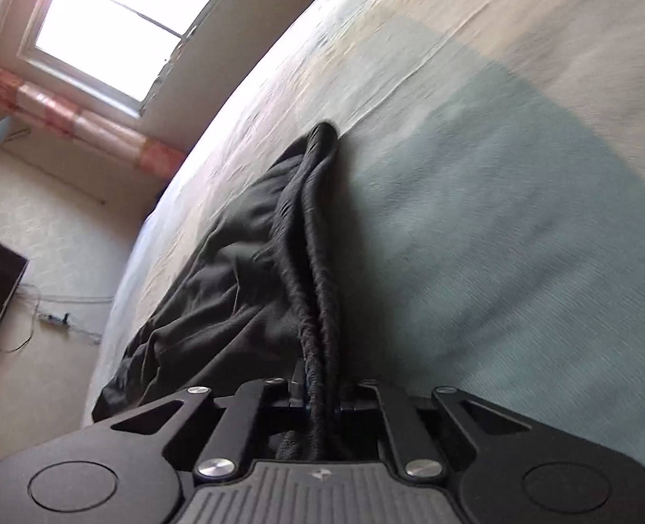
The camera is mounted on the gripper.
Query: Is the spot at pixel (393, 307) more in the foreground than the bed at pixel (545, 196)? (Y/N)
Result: N
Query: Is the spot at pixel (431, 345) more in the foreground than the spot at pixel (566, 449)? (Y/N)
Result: N
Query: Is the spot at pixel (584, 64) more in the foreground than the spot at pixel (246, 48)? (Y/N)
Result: Y
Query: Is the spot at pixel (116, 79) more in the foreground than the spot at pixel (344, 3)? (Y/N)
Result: N
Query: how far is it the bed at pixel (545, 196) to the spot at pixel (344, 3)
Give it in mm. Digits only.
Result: 668
